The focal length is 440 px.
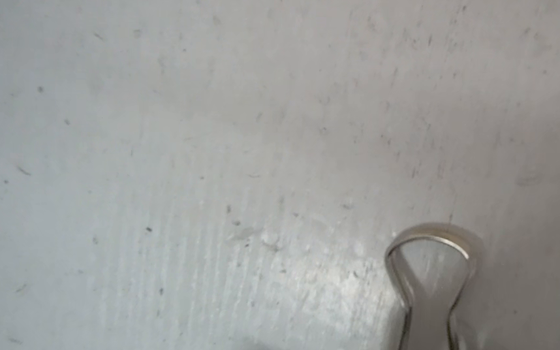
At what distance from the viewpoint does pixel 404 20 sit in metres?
0.087

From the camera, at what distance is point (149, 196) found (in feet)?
0.405

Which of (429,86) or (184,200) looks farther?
(184,200)

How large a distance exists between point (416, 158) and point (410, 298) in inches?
1.14

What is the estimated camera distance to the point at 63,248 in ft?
0.455

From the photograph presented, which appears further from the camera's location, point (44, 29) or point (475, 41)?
point (44, 29)

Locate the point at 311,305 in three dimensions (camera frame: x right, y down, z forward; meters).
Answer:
(0.009, 0.028, 0.108)

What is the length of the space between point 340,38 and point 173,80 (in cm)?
4.4

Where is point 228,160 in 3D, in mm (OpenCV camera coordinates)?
(-11, -4, 112)

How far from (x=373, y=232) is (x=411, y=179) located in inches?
0.56

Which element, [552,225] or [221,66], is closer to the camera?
[552,225]

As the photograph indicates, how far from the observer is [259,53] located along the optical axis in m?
0.103

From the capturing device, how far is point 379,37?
90 millimetres

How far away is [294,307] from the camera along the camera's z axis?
0.110 meters

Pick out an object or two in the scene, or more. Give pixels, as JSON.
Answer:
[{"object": "silver wire handle", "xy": [431, 257]}]

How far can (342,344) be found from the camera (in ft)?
0.347

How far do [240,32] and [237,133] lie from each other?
0.073 ft

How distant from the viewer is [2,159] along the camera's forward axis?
143 millimetres
